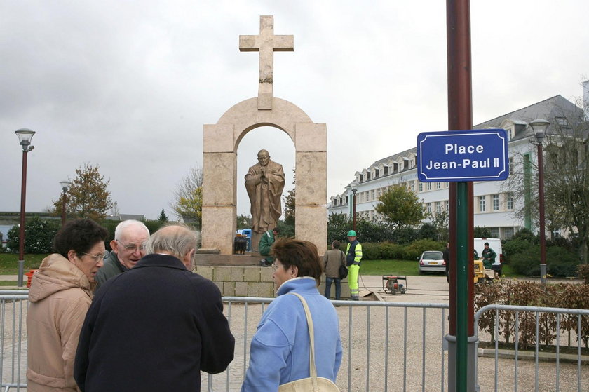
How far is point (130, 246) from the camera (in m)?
3.510
